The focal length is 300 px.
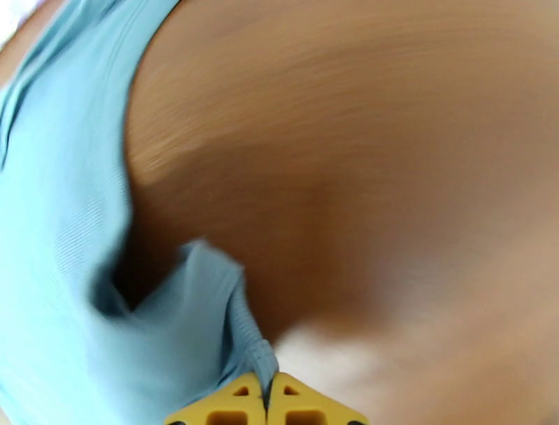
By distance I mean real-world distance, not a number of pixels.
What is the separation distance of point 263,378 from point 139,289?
0.078 metres

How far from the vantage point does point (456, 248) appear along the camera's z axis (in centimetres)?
10.5

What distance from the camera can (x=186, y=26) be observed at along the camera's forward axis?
108 mm

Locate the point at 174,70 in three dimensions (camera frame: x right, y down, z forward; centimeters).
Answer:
(-4.4, -7.2, 11.2)

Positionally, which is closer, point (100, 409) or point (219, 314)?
point (219, 314)

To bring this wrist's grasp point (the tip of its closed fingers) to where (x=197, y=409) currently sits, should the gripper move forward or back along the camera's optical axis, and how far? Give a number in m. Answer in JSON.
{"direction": "back", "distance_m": 0.025}

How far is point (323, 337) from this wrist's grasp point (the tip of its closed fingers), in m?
0.035

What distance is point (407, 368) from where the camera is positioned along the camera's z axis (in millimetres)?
115

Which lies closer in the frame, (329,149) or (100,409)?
(329,149)

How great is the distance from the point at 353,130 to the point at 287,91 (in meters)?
0.030

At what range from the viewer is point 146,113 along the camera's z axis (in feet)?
0.381

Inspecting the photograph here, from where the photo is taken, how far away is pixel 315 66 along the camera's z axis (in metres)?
0.103

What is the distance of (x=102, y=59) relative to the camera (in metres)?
0.112

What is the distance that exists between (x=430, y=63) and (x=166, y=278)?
0.488 feet

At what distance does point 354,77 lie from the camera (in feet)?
0.333

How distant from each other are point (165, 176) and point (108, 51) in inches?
3.20

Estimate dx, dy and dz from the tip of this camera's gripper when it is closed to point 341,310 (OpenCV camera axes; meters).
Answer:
(0.026, -0.017, 0.025)

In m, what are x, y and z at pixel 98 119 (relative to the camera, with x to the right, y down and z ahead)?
(-0.085, -0.055, 0.118)

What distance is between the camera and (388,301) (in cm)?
11.2

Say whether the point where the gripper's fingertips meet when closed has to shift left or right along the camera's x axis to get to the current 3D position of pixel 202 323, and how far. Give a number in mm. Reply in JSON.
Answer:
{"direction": "left", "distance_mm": 28}

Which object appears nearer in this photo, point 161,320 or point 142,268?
point 161,320

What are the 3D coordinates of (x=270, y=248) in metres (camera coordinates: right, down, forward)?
(-0.001, 0.007, 0.116)

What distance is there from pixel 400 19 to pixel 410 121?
5.2 cm

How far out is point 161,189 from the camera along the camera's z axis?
11.9cm

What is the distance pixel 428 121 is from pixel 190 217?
0.348 ft
